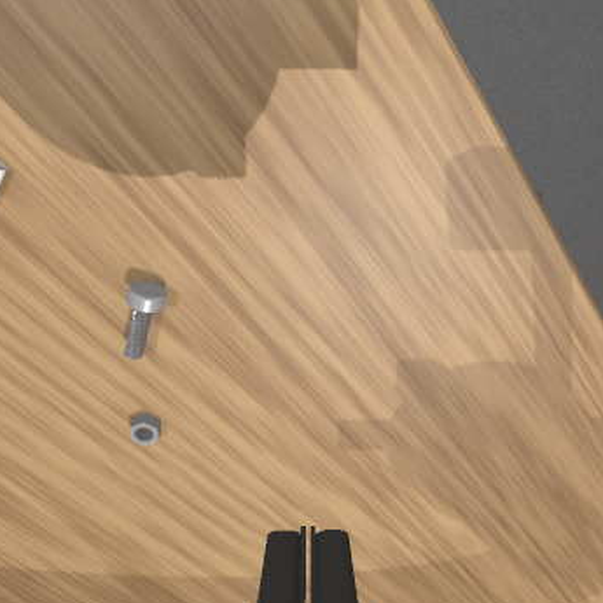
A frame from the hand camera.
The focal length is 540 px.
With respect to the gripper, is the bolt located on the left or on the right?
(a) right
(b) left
(b) left
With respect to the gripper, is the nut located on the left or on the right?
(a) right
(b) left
(b) left
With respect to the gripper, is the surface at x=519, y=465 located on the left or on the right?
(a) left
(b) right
(b) right
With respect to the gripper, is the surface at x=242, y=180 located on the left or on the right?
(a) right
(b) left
(b) left
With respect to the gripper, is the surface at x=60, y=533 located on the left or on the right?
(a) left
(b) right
(a) left
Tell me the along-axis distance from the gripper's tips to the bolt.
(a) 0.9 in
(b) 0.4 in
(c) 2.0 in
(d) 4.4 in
(d) 4.4 in
